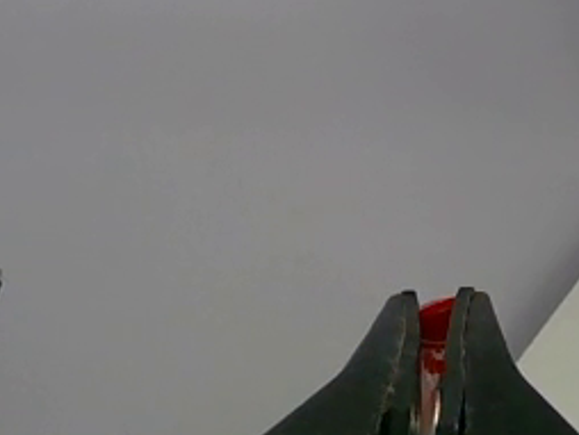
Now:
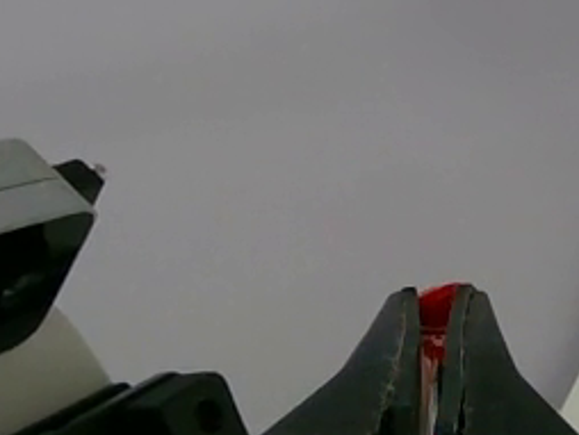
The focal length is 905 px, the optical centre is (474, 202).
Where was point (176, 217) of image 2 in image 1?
[88, 194]
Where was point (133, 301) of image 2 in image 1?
[21, 274]
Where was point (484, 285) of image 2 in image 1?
hidden
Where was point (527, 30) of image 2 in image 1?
[486, 80]
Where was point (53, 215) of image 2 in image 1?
moved
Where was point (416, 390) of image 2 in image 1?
on the gripper
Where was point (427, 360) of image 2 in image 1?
on the gripper
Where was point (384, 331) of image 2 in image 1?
on the gripper
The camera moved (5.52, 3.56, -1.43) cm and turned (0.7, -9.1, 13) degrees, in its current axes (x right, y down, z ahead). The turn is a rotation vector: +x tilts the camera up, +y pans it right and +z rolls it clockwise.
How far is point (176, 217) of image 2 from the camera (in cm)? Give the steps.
In image 1: (88, 194)
Lens distortion: small
Corrected for the turn = (88, 194) rotated by (-0.7, 9.1, -13) degrees = (256, 272)
Parallax in x = 256 - 176 = 80 px
Pixels from centre = 256 - 474 = -218 px
Depth = (focal length · move right - pixels from centre · move ahead) / parallax = (905 · 5.52 - (-218) · (-1.43)) / 80 = (4995.6 - 311.74) / 80 = 4683.86 / 80 = 58.5 cm
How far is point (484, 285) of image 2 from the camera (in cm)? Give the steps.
In image 1: hidden, so can't triangulate
Depth ≈ 67.4 cm
